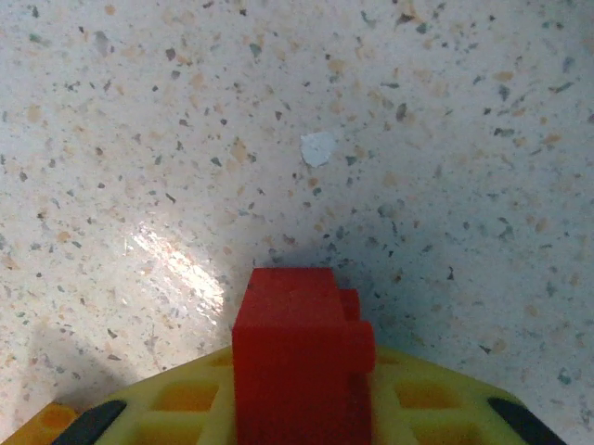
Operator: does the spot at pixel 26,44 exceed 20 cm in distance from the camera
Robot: No.
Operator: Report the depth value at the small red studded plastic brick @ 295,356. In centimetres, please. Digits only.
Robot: 6.0
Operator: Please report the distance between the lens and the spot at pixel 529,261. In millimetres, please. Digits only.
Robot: 82
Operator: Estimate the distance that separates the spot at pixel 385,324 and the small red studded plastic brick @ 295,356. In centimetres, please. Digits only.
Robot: 3.8
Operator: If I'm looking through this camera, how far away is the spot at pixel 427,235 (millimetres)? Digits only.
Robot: 84
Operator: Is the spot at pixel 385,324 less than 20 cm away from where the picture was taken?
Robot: Yes.
